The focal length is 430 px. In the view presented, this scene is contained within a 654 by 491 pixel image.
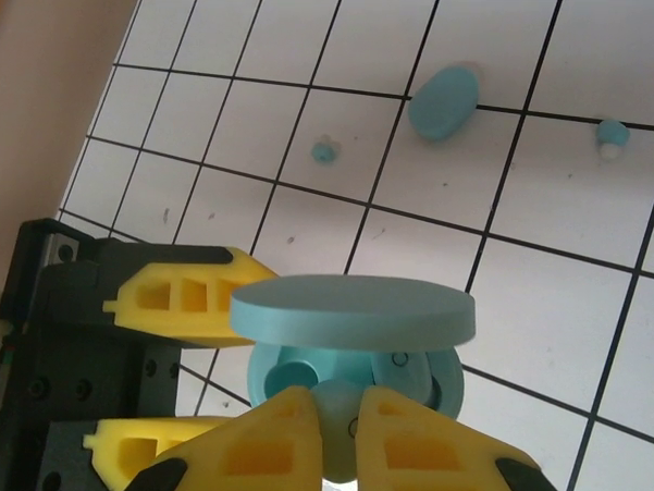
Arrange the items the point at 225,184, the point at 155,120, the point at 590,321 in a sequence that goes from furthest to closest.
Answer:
the point at 155,120 → the point at 225,184 → the point at 590,321

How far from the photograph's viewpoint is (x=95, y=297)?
12.6cm

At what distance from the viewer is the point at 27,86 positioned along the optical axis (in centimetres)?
54.9

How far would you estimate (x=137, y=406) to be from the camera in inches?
5.81

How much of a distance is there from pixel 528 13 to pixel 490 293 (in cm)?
22.9

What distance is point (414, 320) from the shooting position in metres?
0.08

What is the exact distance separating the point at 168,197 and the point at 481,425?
37.8 cm

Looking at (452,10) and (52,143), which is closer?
(452,10)

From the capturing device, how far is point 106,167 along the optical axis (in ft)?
1.73

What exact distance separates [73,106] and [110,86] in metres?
0.08

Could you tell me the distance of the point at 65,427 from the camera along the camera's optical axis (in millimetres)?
114

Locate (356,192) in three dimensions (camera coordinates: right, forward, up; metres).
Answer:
(0.026, 0.379, 0.047)

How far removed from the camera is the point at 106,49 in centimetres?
57.7

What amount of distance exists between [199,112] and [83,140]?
0.634 feet

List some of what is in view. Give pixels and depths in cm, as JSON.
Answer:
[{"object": "white-tiled desk", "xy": [547, 272], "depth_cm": 30.4}, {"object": "loose earbud", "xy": [612, 132], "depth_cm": 29.4}]

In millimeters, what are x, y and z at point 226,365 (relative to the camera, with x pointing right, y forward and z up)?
(-93, 399, -112)

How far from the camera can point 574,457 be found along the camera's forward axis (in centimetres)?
27.4

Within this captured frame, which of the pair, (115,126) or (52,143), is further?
(52,143)
